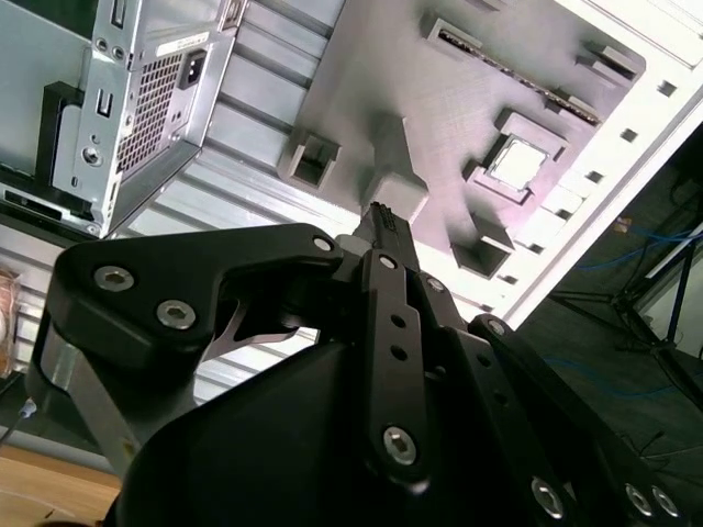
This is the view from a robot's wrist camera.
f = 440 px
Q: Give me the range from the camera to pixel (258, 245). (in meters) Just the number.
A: 0.11
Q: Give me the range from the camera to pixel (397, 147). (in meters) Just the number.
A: 0.28
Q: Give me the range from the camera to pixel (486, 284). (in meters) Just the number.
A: 0.43
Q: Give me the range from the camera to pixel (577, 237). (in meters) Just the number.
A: 0.40
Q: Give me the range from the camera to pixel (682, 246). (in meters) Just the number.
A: 1.06
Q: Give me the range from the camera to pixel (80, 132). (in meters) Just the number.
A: 0.19
